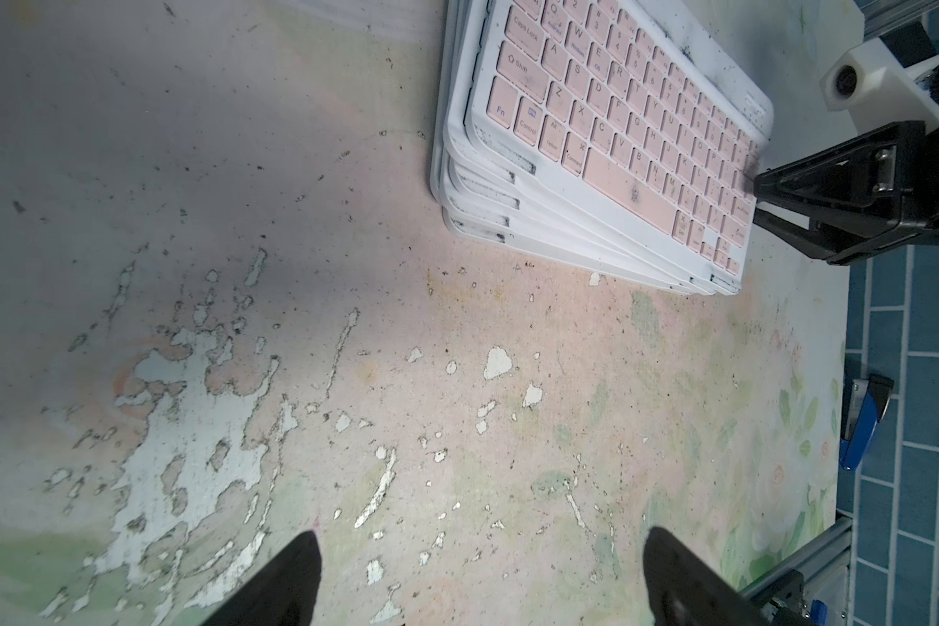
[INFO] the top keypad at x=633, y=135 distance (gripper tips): 21.5 cm
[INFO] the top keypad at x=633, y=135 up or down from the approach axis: up
